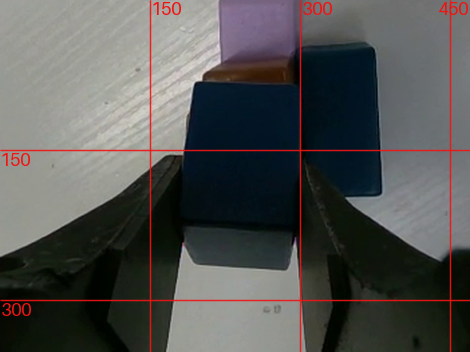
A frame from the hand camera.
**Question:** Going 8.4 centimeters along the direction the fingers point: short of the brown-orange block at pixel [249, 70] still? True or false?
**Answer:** false

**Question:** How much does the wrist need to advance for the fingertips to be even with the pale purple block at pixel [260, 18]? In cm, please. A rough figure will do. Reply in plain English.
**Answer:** About 8 centimeters.

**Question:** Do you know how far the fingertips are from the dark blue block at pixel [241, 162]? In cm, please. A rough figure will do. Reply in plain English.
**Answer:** The dark blue block at pixel [241, 162] is 2 centimeters away.

